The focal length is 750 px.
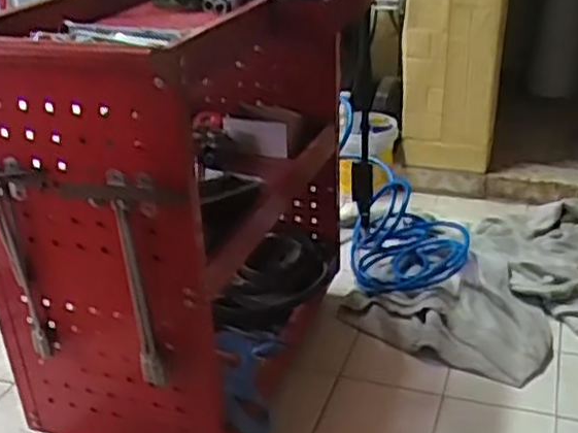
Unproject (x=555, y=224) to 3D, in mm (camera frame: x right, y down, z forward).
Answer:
(731, 23, 2059)

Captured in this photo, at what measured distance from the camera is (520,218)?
6.858ft

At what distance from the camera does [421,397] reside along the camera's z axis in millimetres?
1425

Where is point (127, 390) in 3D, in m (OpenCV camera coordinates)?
(-0.253, 0.271, 1.147)

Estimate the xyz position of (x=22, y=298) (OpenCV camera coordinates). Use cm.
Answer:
(-40.5, 12.5, 112.5)

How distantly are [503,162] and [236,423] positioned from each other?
4.929 ft

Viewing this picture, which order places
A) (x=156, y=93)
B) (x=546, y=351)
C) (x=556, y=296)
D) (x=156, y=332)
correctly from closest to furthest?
(x=156, y=93) < (x=156, y=332) < (x=546, y=351) < (x=556, y=296)

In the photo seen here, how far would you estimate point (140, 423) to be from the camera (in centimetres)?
116.7

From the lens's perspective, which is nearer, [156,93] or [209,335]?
[156,93]

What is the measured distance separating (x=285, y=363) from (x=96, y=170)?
1.859 feet

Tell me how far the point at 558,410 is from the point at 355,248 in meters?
0.700

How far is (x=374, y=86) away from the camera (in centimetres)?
238.4

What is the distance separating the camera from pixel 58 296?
3.608 feet

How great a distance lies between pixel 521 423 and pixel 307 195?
0.679 meters

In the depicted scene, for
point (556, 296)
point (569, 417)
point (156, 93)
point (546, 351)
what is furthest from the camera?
point (556, 296)

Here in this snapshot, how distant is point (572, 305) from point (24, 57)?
4.100 feet

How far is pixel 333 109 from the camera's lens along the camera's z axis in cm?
179.0

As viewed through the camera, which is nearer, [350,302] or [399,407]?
[399,407]

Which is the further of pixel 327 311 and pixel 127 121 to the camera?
pixel 327 311

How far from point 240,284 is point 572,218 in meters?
1.031

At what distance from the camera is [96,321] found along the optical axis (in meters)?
1.102

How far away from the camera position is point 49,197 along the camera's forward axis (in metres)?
1.018

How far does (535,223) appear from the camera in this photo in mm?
2069
